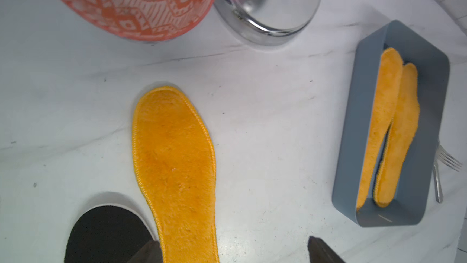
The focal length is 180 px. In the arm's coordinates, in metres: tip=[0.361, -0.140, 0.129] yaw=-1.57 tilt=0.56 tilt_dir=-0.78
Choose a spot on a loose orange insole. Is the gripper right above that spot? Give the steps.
Loose orange insole: pixel (174, 177)
Where the gripper would land: (186, 185)
Error right in the image ~ -0.012 m
Error up in the image ~ 0.010 m
Image right, in the arm's axes = (cos(yaw), sin(yaw)) = (cos(-1.57), sin(-1.57)) = (0.001, -1.000)
Image up, in the arm's axes = (-sin(yaw), cos(yaw)) = (1.000, 0.001)
Move = error right * image right + error up * image up = -0.012 * (0.001, -1.000) + 0.010 * (1.000, 0.001) = (0.010, 0.012) m
Target = tip + move = (0.361, -0.140) + (0.010, 0.012) = (0.371, -0.128) m
Length of the move = sqrt(0.010**2 + 0.012**2) = 0.016 m
Lined up (within 0.02 m)? 0.016 < 0.02, so yes
